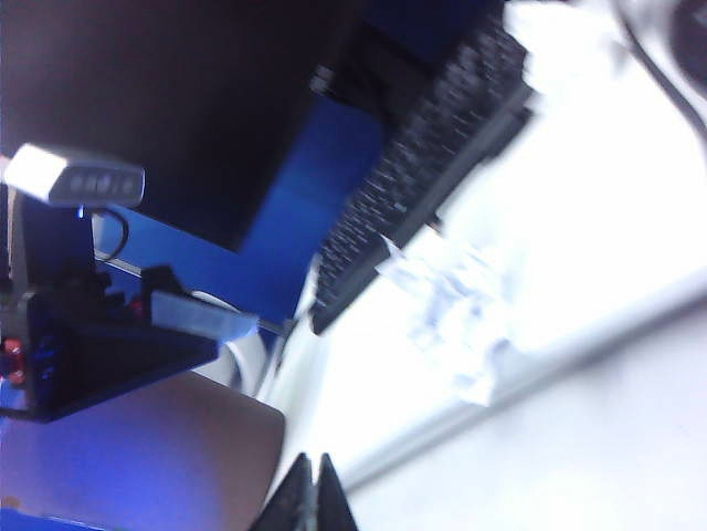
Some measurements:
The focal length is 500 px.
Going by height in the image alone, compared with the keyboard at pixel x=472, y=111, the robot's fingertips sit lower.
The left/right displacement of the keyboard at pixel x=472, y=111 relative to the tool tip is 93 millimeters to the right.
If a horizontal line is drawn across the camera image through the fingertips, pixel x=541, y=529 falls below it.
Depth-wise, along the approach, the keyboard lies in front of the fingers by 354 millimeters.
